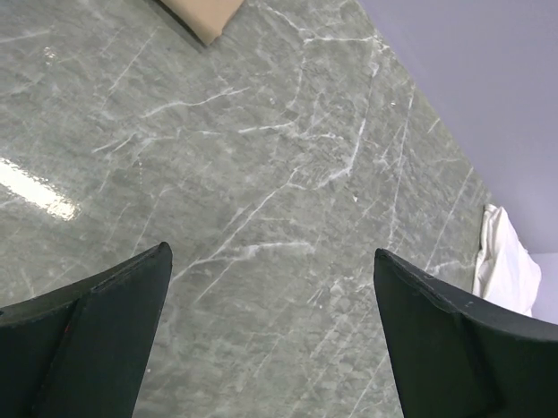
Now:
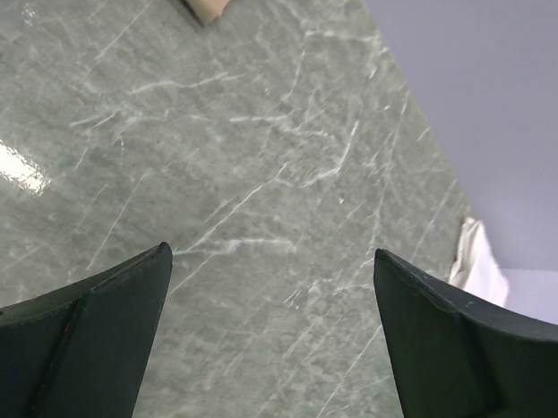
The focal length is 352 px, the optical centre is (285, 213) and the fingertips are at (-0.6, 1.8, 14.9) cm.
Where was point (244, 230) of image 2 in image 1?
[261, 235]
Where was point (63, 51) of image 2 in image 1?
[81, 85]
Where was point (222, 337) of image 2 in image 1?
[249, 340]
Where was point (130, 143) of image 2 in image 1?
[147, 163]
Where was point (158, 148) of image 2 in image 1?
[174, 164]
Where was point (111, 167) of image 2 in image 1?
[131, 186]
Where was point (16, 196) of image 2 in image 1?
[50, 220]
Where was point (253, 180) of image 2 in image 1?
[266, 186]
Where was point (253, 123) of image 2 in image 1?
[262, 132]
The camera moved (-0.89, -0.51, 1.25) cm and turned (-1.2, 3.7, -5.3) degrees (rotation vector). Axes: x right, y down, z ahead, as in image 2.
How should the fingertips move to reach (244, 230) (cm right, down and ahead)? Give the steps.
In image 1: (261, 235)
Lens distortion: small
Corrected for the turn = (261, 235) rotated by (1.2, -3.7, 5.3) degrees = (236, 224)
Shift in x = 236 - 244 = -8 px, too small to triangulate
Estimated depth ≈ 37.3 cm
Right of the camera = (x - centre x) * depth / focal length = (244 - 285) * 37.3 / 352 = -4.3 cm
Down from the camera = (y - centre y) * depth / focal length = (230 - 213) * 37.3 / 352 = 1.8 cm
From the fingertips = (right, down, depth) - fingertips = (-4.3, 1.8, 37.3) - (-0.6, 1.8, 14.9) = (-3.7, 0.0, 22.4) cm
Between the fingers? no
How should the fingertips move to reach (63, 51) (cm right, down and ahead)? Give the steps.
In image 1: (81, 85)
Lens distortion: small
Corrected for the turn = (81, 85) rotated by (1.2, -3.7, 5.3) degrees = (61, 51)
Shift in x = 61 - 63 = -2 px, too small to triangulate
Estimated depth ≈ 26.6 cm
Right of the camera ≈ -17.1 cm
Down from the camera ≈ -12.4 cm
From the fingertips = (right, down, depth) - fingertips = (-17.1, -12.4, 26.6) - (-0.6, 1.8, 14.9) = (-16.5, -14.2, 11.7) cm
Between the fingers? no
